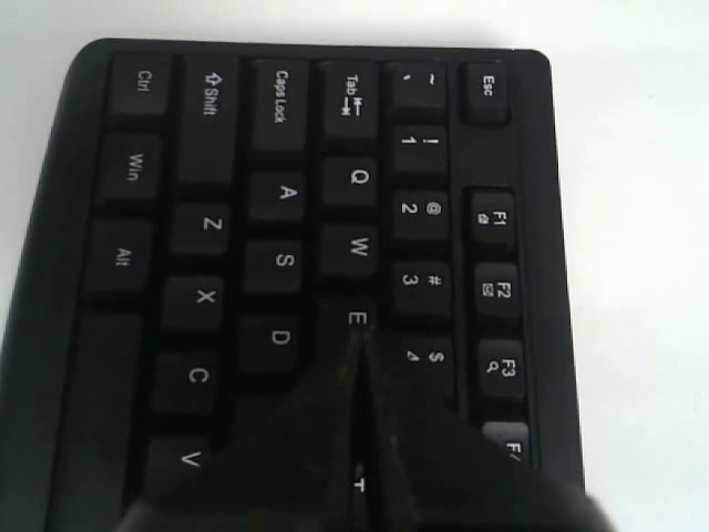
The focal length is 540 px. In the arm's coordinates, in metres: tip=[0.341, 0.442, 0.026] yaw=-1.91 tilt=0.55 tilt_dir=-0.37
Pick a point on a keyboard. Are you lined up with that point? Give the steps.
Keyboard: at (211, 238)
Spot straight below the gripper: (357, 392)
Gap right in the image ≈ -0.039 m
Gap up in the image ≈ 0.038 m
Image right, in the arm's axes = (cos(yaw), sin(yaw)) = (cos(-1.91), sin(-1.91)) = (-0.333, -0.943)
Image up, in the arm's axes = (-sin(yaw), cos(yaw)) = (0.943, -0.333)
Move = gap right × image right + gap up × image up = -0.039 × (-0.333, -0.943) + 0.038 × (0.943, -0.333) = (0.049, 0.024) m
Target = tip + move = (0.341, 0.442) + (0.049, 0.024) = (0.390, 0.466) m
Distance to move = √(0.049² + 0.024²) = 0.055 m
Lined up (within 0.02 m)? 0.055 ≥ 0.02, so no
